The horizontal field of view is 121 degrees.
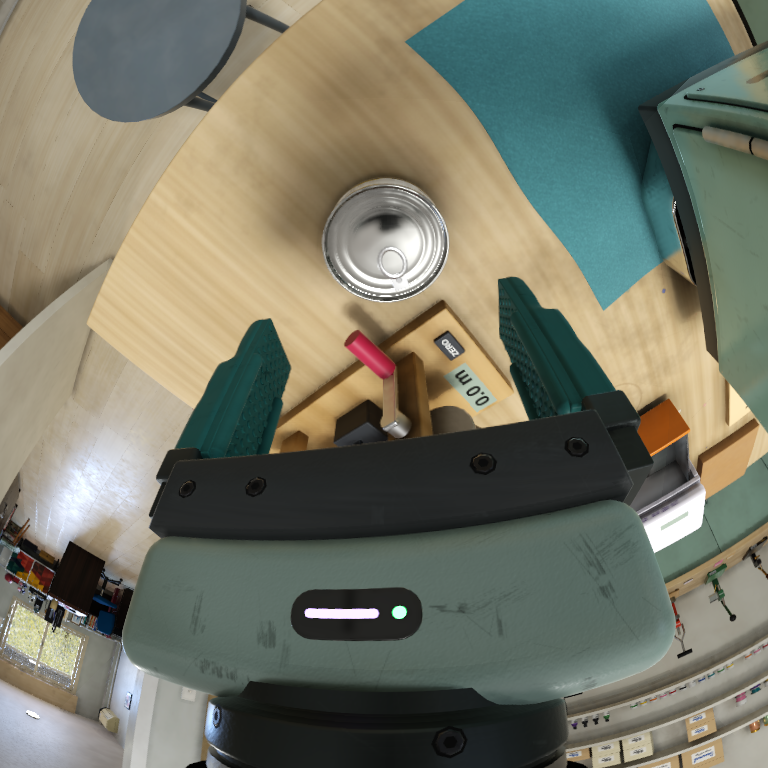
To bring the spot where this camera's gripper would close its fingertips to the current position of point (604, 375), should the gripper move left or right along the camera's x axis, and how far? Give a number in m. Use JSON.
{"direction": "right", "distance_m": 0.057}

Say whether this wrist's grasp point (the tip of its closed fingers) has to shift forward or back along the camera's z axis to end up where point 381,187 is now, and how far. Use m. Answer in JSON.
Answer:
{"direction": "forward", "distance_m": 0.055}

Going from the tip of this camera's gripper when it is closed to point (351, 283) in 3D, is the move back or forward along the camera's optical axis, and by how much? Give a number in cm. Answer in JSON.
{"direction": "forward", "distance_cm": 9.9}

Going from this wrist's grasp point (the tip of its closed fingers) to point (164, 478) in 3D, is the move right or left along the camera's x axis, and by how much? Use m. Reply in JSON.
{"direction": "left", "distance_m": 0.061}

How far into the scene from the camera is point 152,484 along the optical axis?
1932mm

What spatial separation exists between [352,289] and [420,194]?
8.3 cm

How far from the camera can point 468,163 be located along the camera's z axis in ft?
0.730

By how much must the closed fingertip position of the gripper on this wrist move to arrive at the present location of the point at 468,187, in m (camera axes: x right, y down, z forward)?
(0.060, -0.119, 0.083)

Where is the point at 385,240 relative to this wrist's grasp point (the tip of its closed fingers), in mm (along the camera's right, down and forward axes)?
(0, -71, 78)

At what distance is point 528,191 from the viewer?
23.2cm

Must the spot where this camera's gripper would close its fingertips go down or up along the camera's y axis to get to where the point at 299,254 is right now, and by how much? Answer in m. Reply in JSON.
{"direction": "up", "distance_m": 0.077}

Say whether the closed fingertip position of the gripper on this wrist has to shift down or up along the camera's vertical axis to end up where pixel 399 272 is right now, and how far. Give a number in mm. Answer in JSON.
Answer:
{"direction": "up", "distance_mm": 52}

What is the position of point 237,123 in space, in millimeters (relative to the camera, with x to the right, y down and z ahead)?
(-105, -186, 199)

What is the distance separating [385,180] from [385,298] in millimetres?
85

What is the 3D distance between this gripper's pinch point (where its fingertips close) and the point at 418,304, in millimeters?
155

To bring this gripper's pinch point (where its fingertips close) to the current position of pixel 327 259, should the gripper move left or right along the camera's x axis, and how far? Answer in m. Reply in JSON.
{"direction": "left", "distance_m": 0.040}

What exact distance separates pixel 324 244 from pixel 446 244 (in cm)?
8.1

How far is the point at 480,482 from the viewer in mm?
58

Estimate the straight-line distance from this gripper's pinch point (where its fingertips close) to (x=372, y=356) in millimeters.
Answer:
112

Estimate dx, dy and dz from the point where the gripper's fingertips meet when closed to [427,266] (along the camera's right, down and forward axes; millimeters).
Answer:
(29, -56, 91)
